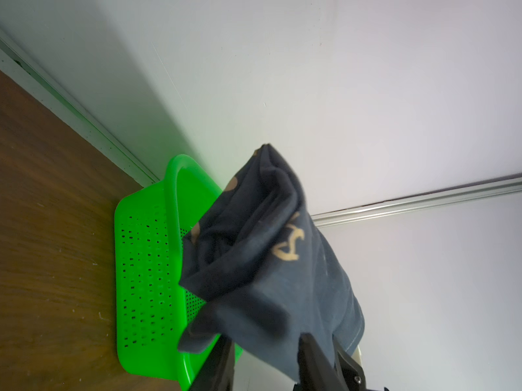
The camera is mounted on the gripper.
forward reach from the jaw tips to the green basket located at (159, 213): 15.3 centimeters
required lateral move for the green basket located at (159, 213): left
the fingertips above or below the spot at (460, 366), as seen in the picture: above
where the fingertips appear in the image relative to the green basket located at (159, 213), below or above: below
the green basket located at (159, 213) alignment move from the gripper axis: 11.5 centimeters left and 3.2 centimeters down
